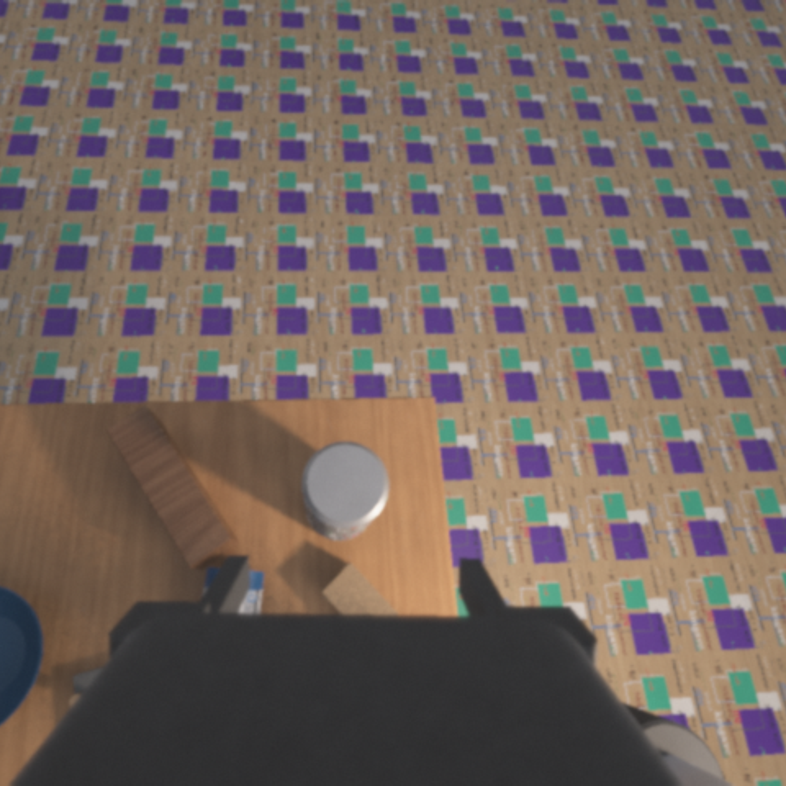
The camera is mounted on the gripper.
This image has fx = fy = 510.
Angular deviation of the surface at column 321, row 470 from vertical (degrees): 89
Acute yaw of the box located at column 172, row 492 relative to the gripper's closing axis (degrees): 53
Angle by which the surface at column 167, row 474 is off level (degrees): 0
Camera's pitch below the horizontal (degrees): 68
